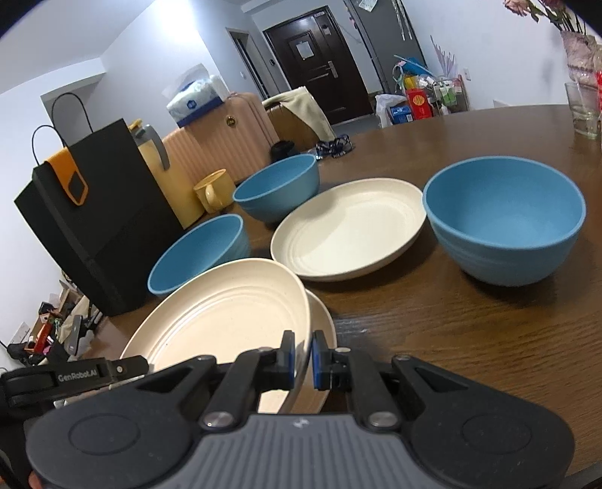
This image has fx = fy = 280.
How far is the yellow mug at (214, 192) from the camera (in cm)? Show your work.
True size ~ 9.4 cm
Edges: (200, 201), (233, 181)
Size in the image = sqrt((233 - 200)**2 + (201 - 181)**2) = 39 px
Distance = focal length * true size / size in the image = 280 * 9.4 / 39 = 67.5 cm
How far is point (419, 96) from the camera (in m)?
1.57
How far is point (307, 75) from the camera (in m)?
4.05
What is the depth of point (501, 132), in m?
0.42
